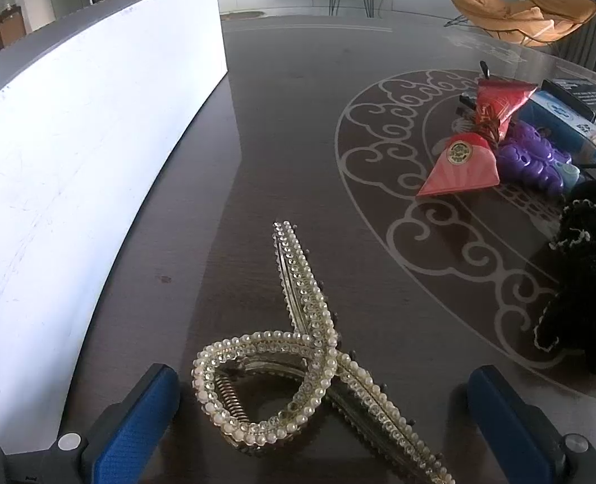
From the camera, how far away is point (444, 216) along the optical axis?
16.6 cm

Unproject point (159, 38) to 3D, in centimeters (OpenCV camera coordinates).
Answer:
(-8.7, -12.6, 17.5)

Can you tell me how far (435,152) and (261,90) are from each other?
15.3 centimetres

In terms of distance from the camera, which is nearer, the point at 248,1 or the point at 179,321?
the point at 179,321

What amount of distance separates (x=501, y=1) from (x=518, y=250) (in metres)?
2.289

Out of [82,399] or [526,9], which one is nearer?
[82,399]

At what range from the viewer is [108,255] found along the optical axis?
154 millimetres

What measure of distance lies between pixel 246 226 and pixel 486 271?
0.116m

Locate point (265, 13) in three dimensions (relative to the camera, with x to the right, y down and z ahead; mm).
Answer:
(-298, -1916, 2432)

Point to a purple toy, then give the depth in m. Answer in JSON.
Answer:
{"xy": [534, 159], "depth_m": 0.171}

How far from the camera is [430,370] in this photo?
116 mm

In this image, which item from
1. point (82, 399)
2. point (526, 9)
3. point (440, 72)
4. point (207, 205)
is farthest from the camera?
point (526, 9)

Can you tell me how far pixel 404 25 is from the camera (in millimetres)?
420

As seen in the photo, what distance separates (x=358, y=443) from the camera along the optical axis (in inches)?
4.00

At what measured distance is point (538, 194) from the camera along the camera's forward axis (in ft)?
0.580

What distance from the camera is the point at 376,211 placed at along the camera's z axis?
0.559 feet

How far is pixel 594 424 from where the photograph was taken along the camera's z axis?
0.089 metres

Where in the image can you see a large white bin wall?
(21, 196)

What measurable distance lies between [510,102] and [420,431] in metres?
0.194
